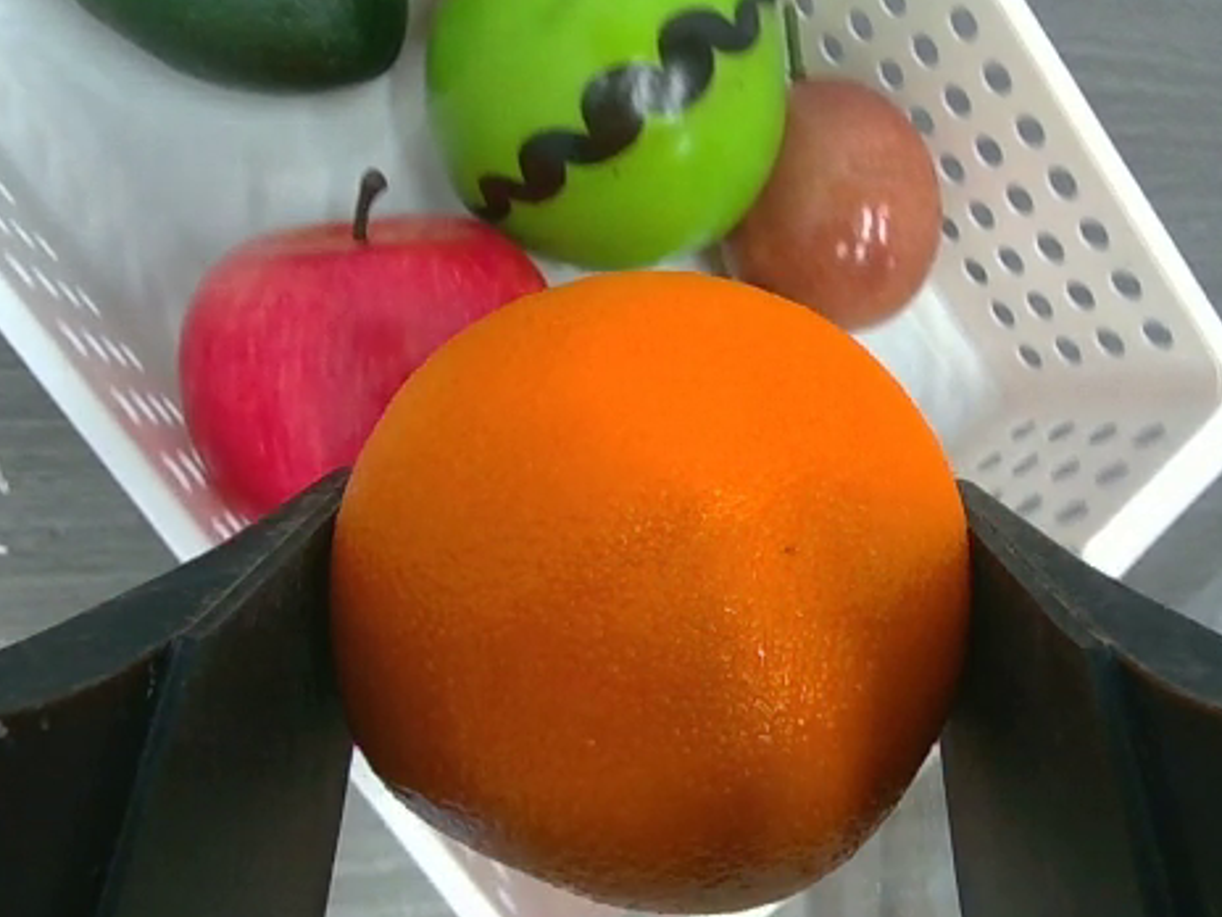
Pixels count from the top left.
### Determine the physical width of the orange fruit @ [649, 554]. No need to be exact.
~0.07 meters

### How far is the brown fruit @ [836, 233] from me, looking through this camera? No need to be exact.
~0.25 meters

